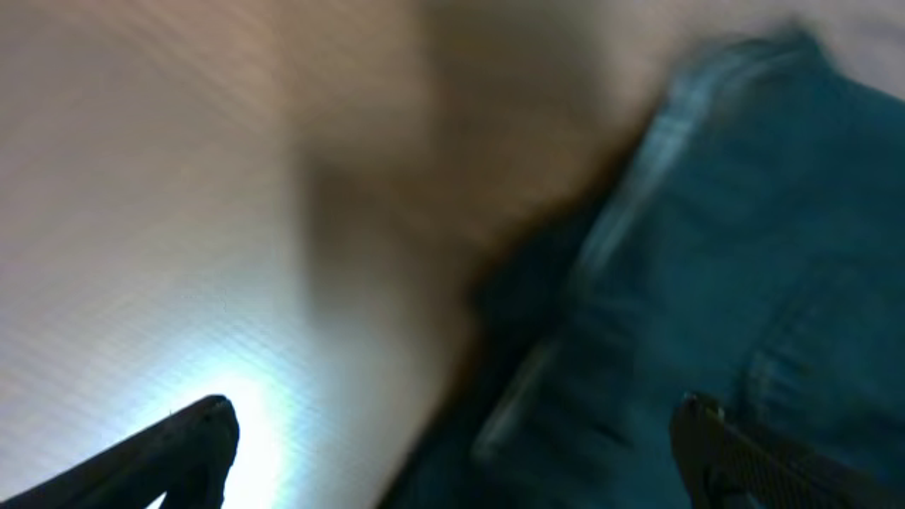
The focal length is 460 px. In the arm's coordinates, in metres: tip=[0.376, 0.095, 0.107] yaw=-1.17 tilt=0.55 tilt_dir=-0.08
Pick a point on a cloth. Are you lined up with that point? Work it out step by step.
Cloth: pixel (714, 284)
Where the gripper would land: (383, 336)
Gap right in the picture ≈ 0.177 m
Gap up in the picture ≈ 0.024 m
Picture right, in the arm's axes = (cos(yaw), sin(yaw)) = (cos(-1.17), sin(-1.17)) = (0.390, -0.921)
Picture up, in the arm's axes = (-sin(yaw), cos(yaw)) = (0.921, 0.390)
Move = gap right × picture right + gap up × picture up = 0.177 × (0.390, -0.921) + 0.024 × (0.921, 0.390) = (0.091, -0.154) m
Target = tip + move = (0.376, 0.095) + (0.091, -0.154) = (0.467, -0.059) m
Length of the move = √(0.091² + (-0.154)²) = 0.179 m
Lined up (within 0.02 m)? 0.179 ≥ 0.02, so no
